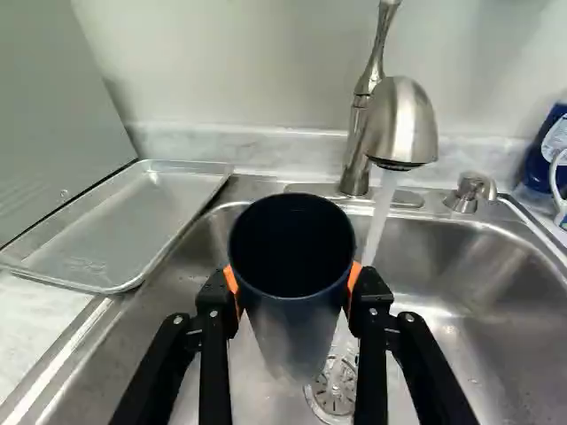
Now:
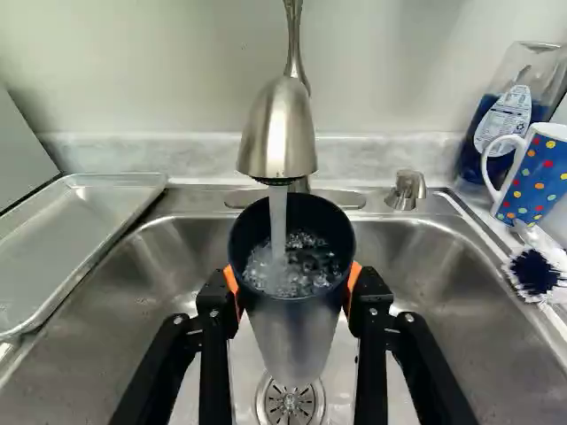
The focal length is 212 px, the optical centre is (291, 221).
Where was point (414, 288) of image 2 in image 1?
[466, 293]
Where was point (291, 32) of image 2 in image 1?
[378, 35]
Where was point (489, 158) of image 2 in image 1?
[559, 167]
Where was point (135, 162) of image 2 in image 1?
[203, 151]
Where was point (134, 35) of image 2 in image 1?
[219, 35]
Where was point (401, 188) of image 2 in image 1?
[464, 190]
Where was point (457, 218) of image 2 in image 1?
[521, 224]
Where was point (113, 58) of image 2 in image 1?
[197, 55]
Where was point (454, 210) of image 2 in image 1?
[516, 216]
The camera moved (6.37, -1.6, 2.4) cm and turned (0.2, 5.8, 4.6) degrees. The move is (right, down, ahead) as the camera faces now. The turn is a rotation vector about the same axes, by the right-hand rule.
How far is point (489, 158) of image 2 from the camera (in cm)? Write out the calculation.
Match in image 1: (559, 167)
Lens distortion: too large to triangulate
Estimated depth ≈ 34.6 cm
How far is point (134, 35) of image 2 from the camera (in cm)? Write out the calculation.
Match in image 1: (219, 35)
Lens distortion: too large to triangulate
Estimated depth ≈ 33.3 cm
